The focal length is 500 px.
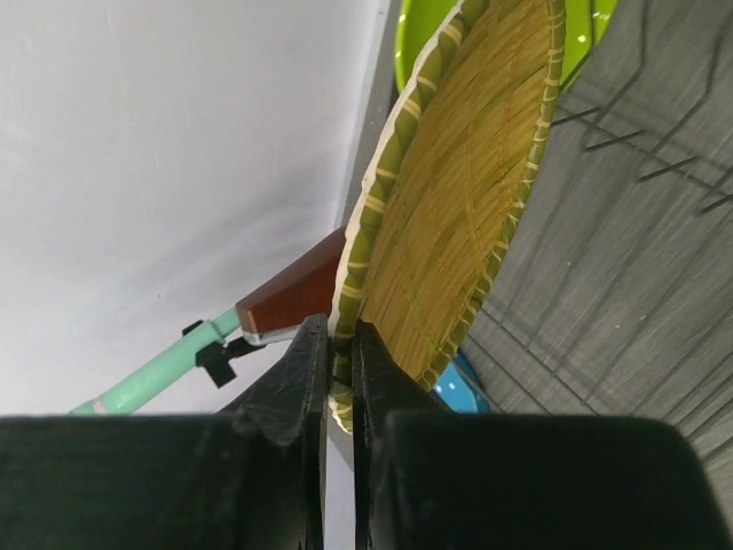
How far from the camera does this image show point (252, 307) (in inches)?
17.35

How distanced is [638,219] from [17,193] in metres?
0.477

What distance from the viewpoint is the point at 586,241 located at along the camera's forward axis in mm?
364

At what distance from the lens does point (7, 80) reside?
34.1 cm

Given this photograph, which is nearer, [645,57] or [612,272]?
[645,57]

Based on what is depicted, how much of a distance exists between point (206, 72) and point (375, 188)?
372 mm

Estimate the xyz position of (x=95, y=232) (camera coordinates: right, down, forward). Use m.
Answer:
(-0.265, -0.042, 0.474)

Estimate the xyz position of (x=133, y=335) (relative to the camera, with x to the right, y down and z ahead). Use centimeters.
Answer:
(-29.5, 7.6, 61.5)

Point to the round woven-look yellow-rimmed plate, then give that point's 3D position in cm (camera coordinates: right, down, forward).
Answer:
(459, 195), at (3.3, -2.8, 17.6)

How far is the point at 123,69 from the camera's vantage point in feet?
1.255

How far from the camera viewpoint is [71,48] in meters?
0.351

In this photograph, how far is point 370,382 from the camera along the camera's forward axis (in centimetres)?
9.7

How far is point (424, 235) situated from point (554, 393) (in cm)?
33.3

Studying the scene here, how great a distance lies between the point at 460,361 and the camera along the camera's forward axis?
52.3cm

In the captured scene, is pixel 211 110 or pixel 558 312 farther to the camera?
pixel 211 110

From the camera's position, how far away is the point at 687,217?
0.304 m

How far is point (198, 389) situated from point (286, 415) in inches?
30.81

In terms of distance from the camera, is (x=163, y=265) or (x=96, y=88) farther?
(x=163, y=265)
